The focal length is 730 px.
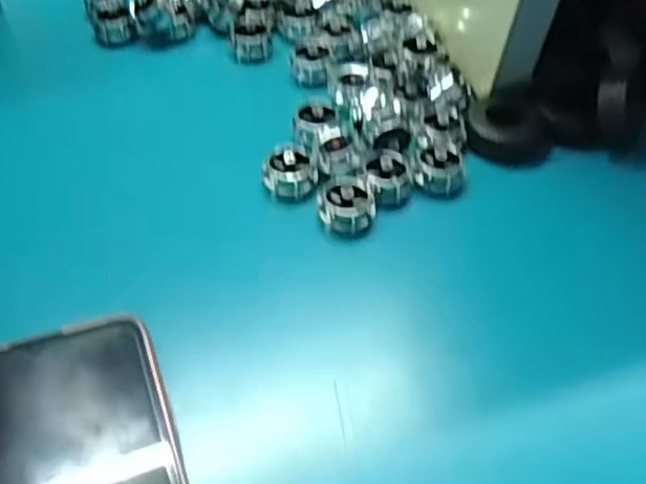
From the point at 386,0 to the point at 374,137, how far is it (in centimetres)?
13.7

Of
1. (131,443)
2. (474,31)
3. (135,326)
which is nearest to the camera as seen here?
(131,443)

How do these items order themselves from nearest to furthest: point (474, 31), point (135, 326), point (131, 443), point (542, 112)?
point (131, 443)
point (135, 326)
point (542, 112)
point (474, 31)

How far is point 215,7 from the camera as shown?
16.93 inches

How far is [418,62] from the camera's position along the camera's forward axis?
0.38 m

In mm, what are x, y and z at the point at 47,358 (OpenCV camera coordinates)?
(-100, 42, 263)

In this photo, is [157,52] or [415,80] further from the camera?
[157,52]

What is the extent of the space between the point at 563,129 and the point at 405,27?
0.350 feet

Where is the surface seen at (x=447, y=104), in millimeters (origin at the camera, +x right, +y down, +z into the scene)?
(64, -71, 376)

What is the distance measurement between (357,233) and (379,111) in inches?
2.65

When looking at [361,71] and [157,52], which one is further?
[157,52]

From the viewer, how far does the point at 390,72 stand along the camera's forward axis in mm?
394

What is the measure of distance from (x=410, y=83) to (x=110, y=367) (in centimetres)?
21.3

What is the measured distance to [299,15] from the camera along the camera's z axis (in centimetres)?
42.9

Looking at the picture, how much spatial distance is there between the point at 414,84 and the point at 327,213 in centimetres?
9.9

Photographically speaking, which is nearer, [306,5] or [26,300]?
[26,300]

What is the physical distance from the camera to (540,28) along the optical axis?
35.3 cm

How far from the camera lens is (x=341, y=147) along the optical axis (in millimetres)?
348

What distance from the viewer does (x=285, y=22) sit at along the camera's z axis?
428 mm

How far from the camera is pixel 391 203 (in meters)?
0.34

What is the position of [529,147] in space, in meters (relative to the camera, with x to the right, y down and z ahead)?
(0.103, -0.047, 0.366)

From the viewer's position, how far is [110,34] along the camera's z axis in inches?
16.53

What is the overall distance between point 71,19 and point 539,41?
0.27 metres
